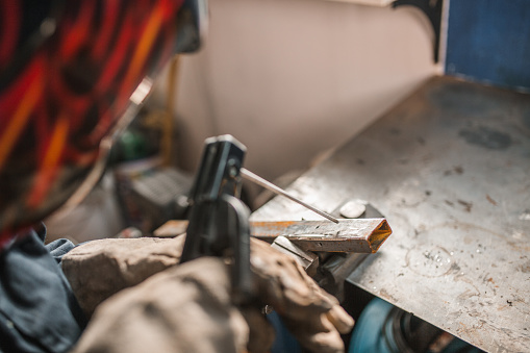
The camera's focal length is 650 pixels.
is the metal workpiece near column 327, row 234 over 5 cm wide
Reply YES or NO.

NO.

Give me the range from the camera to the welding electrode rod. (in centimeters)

81.2 cm.

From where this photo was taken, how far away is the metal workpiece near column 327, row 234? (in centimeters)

80.2 cm.

